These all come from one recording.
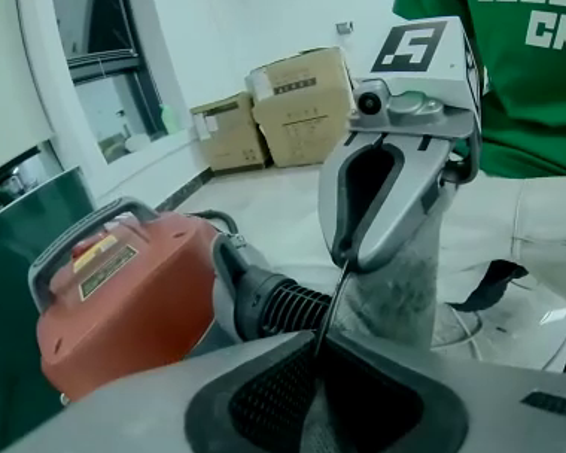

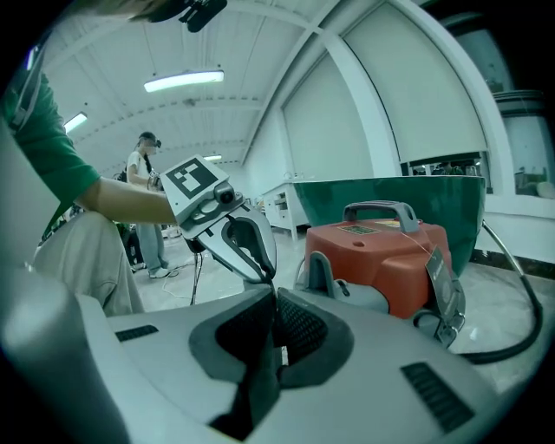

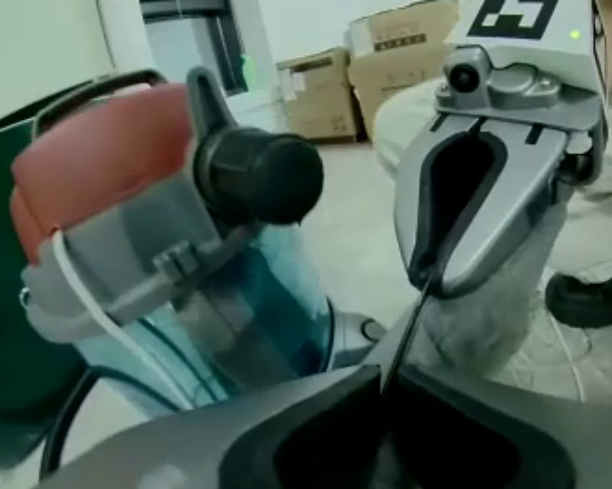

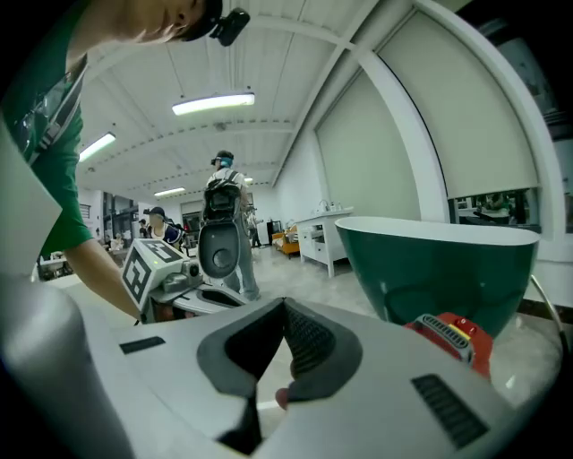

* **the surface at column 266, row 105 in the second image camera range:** 215.7 centimeters
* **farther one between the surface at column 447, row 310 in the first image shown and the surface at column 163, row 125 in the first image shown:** the surface at column 163, row 125 in the first image shown
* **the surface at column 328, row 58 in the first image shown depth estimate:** 99.4 centimeters
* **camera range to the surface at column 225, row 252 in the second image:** 14.8 centimeters
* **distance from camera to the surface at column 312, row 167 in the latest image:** 243.4 centimeters
